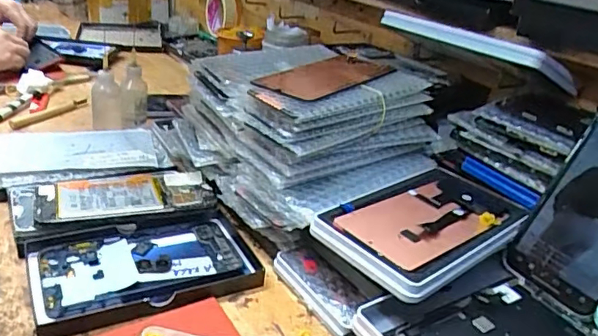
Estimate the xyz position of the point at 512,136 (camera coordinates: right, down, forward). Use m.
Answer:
(0.182, -0.028, 0.450)

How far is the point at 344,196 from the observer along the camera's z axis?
42.7cm

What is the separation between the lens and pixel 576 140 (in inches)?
16.07

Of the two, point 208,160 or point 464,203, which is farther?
point 208,160

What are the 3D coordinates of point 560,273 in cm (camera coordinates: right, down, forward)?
(19.2, 7.7, 39.8)

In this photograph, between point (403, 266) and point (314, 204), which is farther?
point (314, 204)

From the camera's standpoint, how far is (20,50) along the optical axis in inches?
28.29

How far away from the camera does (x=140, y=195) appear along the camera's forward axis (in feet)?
1.54

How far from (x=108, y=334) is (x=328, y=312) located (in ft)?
0.53

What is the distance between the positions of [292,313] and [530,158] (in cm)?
23.5

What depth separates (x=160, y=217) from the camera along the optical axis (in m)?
0.46

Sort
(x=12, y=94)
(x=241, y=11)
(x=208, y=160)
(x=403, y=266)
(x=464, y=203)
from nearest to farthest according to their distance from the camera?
(x=403, y=266) → (x=464, y=203) → (x=208, y=160) → (x=12, y=94) → (x=241, y=11)

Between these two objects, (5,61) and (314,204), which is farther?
(5,61)

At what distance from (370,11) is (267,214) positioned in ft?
1.08

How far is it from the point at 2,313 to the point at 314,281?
9.15 inches

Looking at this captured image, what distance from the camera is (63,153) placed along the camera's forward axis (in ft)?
1.71

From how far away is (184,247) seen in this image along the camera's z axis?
45.4 cm

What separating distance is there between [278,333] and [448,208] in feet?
0.57

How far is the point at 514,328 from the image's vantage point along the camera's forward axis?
14.60 inches

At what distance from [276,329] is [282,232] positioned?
0.08 metres

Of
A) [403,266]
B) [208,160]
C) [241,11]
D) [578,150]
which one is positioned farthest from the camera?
[241,11]

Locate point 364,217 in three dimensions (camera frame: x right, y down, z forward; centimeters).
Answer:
(5.0, 3.8, 40.4)

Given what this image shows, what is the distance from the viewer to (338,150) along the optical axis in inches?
17.42
